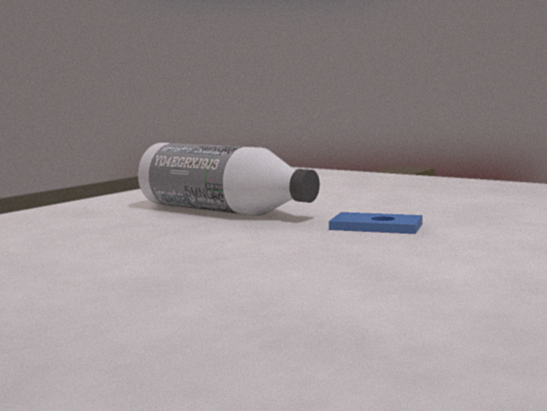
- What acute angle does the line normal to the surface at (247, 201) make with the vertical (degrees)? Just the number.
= 63
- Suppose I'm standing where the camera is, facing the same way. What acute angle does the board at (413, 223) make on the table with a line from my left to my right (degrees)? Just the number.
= 20
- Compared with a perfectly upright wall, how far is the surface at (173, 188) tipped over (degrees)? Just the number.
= 15
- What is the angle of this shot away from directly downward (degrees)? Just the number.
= 80
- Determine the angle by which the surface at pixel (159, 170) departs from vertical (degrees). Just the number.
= 15
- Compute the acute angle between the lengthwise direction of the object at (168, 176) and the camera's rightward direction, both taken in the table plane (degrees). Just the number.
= 37
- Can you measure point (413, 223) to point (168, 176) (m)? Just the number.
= 0.25
